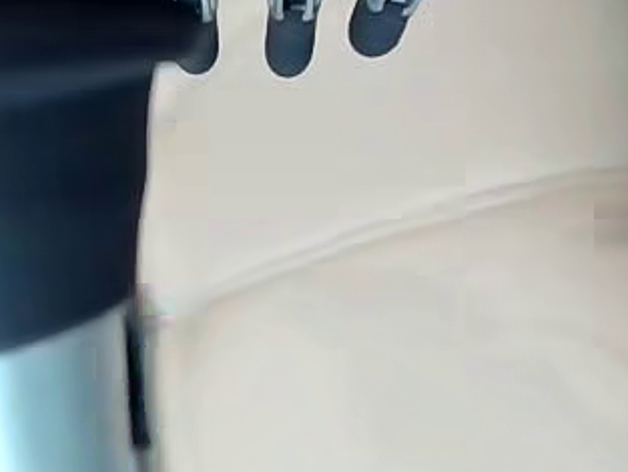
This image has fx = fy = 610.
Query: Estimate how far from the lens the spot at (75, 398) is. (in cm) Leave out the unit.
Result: 7.7
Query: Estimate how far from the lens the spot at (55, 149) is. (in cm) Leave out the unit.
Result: 6.1
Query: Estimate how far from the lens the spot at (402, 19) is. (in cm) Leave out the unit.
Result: 14.8
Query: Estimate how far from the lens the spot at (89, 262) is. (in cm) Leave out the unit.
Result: 7.0
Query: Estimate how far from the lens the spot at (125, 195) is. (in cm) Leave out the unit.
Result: 7.2
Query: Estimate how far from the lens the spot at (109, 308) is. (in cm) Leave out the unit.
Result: 7.6
